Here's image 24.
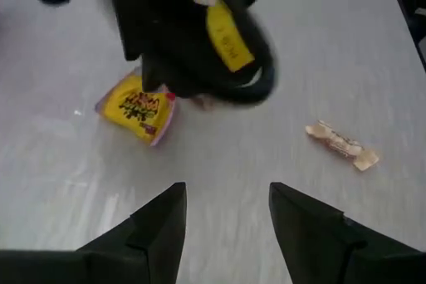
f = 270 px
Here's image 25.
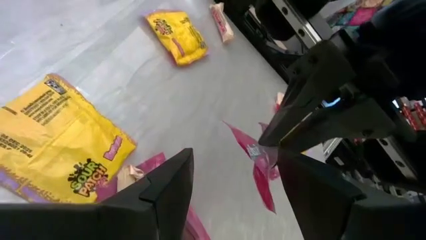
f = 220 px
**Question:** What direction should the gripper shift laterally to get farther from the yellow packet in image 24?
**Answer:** Right.

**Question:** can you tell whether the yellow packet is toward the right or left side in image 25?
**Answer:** Left.

